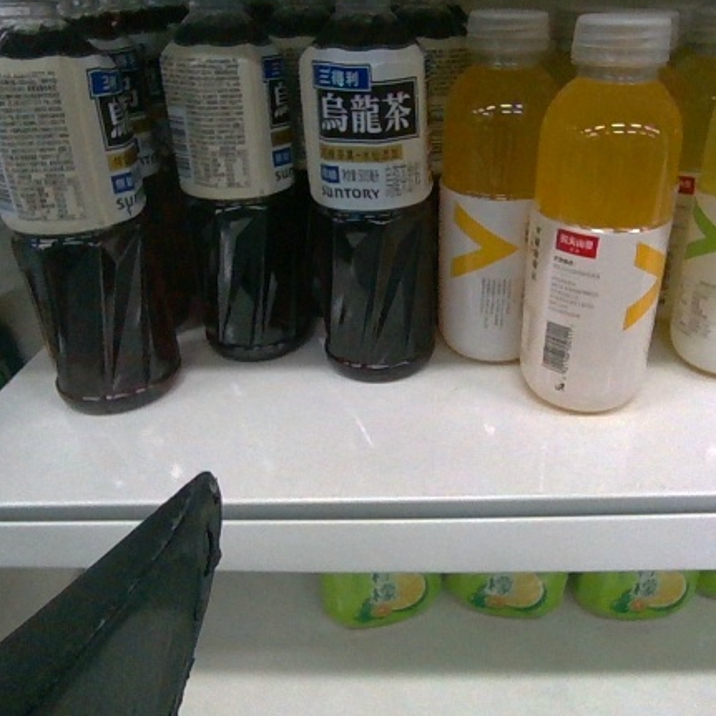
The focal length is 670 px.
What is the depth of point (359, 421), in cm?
33.6
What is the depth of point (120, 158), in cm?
30.0
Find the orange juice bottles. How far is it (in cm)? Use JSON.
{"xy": [603, 208], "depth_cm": 28.9}
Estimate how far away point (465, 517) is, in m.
0.298
